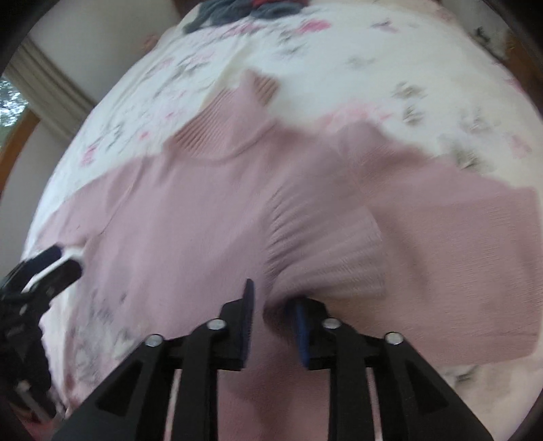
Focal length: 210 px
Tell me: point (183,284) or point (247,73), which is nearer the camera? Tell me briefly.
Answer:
Out of point (183,284) and point (247,73), closest to the camera is point (183,284).
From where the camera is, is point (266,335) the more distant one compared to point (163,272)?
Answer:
No
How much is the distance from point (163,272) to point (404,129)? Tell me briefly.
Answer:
Point (163,272) and point (404,129) are 28.4 cm apart.
